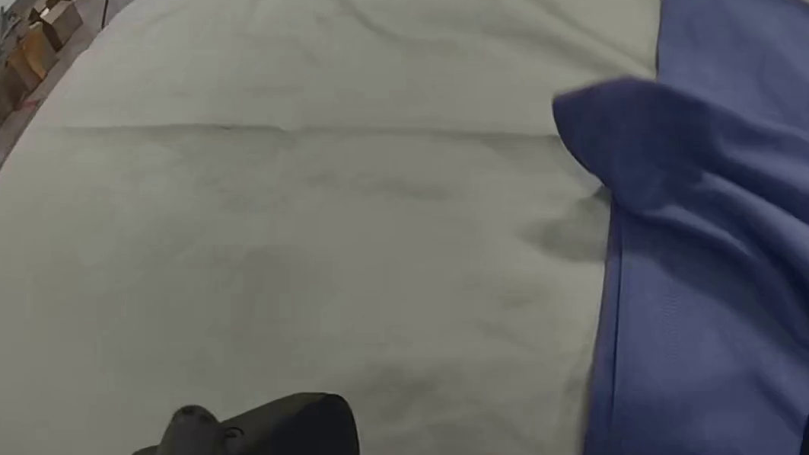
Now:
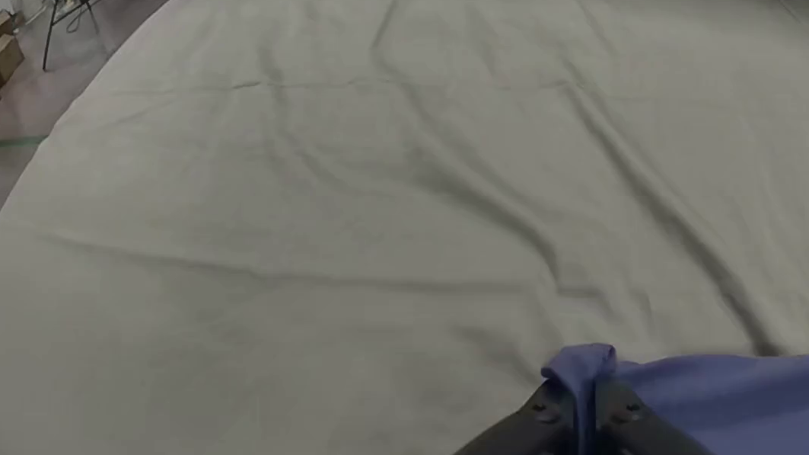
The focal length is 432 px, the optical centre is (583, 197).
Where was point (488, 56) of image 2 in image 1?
out of view
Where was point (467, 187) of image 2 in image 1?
[552, 36]
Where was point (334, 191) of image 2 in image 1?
[388, 43]
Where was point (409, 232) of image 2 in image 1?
[477, 79]
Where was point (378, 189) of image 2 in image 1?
[441, 39]
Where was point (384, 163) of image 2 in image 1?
[451, 16]
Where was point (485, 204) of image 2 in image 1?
[574, 53]
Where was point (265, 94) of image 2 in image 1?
out of view
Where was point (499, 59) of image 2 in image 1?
out of view
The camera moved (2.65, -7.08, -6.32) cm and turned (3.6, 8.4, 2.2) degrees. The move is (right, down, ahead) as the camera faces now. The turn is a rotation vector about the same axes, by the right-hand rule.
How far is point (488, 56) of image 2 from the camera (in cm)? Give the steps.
Same point in image 1: out of view, so can't triangulate
Depth by eye ≈ 41.2 cm
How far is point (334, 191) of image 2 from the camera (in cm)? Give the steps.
Same point in image 1: (388, 43)
Lens distortion: too large to triangulate
Depth by eye ≈ 28.9 cm
